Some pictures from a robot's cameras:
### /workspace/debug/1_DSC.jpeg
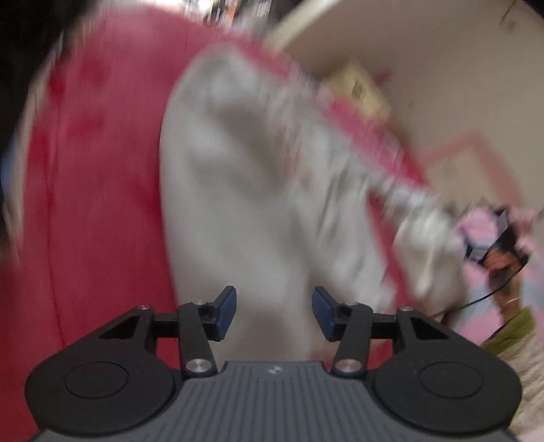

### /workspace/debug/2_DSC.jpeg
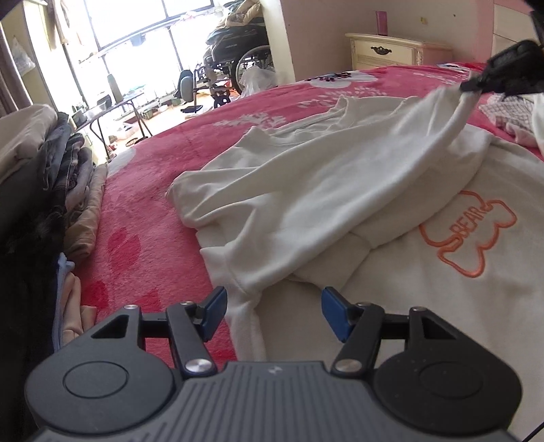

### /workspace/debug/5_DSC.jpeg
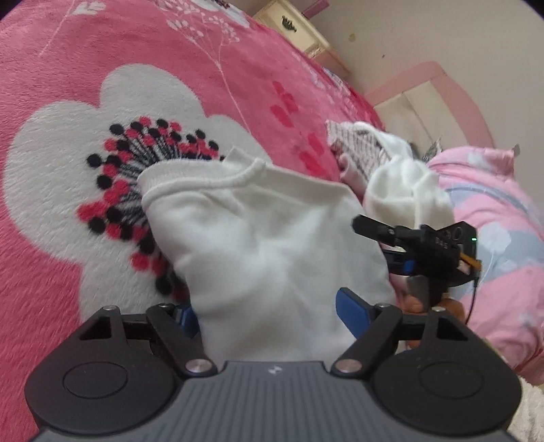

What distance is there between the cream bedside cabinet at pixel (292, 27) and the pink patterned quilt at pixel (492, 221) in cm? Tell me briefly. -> Roughly 127.2cm.
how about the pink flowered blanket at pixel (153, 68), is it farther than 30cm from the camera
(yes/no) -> no
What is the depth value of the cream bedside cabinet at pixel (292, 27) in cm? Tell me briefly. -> Depth: 101.2cm.
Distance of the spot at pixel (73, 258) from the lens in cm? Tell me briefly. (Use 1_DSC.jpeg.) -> 16.2cm, roughly.
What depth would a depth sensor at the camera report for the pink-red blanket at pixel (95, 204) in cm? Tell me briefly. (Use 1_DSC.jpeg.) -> It's about 19.2cm away.
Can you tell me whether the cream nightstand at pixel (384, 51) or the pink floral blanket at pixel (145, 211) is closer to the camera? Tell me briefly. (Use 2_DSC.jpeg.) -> The pink floral blanket is nearer the lens.
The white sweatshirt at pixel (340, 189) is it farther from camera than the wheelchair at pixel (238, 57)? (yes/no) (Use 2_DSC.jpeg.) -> no
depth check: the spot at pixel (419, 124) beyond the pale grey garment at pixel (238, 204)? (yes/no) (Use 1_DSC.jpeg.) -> yes
